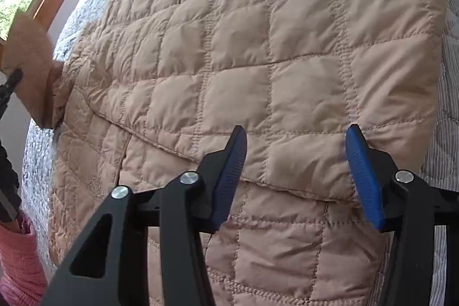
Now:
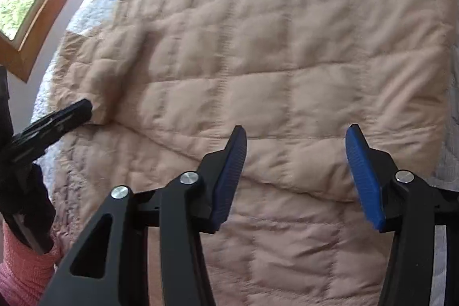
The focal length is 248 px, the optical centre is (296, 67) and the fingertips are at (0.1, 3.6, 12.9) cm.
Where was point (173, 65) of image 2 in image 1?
[158, 62]
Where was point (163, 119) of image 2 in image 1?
[148, 116]
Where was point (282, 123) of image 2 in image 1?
[261, 119]
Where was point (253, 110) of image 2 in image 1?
[233, 105]
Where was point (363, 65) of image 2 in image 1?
[345, 56]
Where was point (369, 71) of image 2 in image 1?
[351, 62]
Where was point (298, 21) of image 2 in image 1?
[278, 12]
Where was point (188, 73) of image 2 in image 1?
[171, 70]
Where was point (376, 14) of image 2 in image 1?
[358, 2]
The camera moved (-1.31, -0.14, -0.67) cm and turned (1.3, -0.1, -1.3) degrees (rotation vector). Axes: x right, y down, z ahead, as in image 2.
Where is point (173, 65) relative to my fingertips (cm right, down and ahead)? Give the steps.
Match in image 1: (158, 62)
Lens distortion: too large to triangulate
Depth ≈ 21.5 cm
Right of the camera ≈ -11.7 cm
Down from the camera ≈ -0.2 cm
Offset = (right, down, depth) - fingertips = (-11.7, -0.2, 21.5) - (0.1, 3.6, 12.9) = (-11.8, -3.8, 8.6) cm
Between the fingers? no
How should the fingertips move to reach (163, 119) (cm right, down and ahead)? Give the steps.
Match in image 1: (148, 116)
Lens distortion: too large to triangulate
Depth ≈ 19.1 cm
Right of the camera ≈ -11.7 cm
Down from the camera ≈ 4.5 cm
Offset = (right, down, depth) - fingertips = (-11.7, 4.5, 19.1) - (0.1, 3.6, 12.9) = (-11.8, 0.9, 6.2) cm
Between the fingers? no
